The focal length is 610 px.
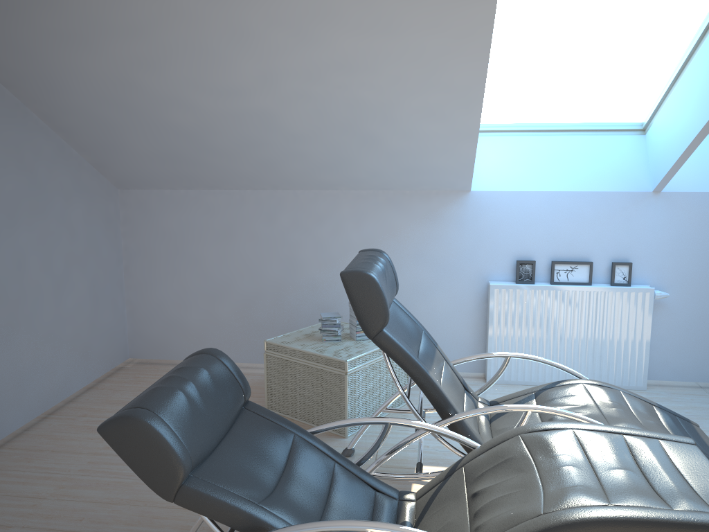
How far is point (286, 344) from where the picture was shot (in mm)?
4160

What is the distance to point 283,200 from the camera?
4943 millimetres

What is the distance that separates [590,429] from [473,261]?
8.38ft

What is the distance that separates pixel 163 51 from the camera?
131 inches

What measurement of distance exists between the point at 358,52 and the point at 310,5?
1.32 ft

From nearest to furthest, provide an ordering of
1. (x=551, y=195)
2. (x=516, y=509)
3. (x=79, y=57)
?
(x=516, y=509), (x=79, y=57), (x=551, y=195)

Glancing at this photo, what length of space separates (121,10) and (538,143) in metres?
3.16

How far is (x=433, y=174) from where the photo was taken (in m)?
4.52

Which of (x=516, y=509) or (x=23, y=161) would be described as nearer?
(x=516, y=509)

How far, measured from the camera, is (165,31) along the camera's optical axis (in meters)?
3.17

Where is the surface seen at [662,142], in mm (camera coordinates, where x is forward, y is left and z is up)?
(4379, -2195, 881)

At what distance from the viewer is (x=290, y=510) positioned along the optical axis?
2071 mm

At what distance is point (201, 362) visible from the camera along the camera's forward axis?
7.94ft

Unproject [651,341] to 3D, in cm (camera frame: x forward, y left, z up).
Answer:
(474, -230, -58)

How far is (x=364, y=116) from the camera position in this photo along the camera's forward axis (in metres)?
3.83

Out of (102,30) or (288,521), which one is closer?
(288,521)

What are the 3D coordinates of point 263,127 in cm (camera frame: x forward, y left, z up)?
(402, 60, 91)

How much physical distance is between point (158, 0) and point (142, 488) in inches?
98.5

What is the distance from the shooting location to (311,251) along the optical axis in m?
4.98

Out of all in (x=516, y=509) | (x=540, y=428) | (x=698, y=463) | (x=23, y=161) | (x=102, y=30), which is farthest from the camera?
(x=23, y=161)

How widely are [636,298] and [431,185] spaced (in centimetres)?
174

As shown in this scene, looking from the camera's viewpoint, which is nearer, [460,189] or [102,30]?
[102,30]

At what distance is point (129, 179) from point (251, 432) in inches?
125
